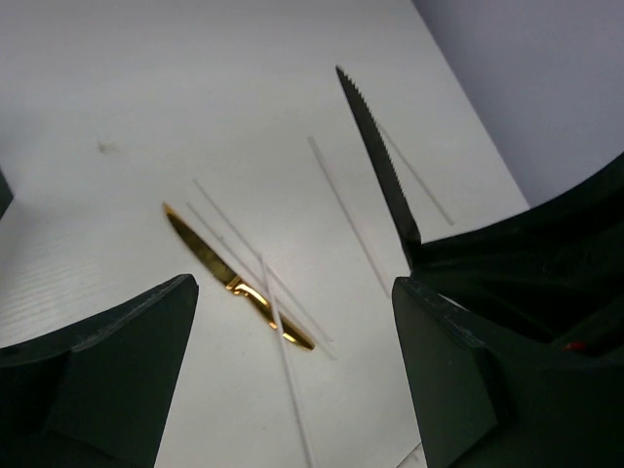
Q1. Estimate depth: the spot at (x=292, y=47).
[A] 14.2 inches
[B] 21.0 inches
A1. B

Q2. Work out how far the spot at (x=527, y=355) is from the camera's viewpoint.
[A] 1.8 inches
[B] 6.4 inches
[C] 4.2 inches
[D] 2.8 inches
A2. D

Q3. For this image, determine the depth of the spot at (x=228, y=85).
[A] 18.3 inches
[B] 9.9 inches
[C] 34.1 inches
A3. A

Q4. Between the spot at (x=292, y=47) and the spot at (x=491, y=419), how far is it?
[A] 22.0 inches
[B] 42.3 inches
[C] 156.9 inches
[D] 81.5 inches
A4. A

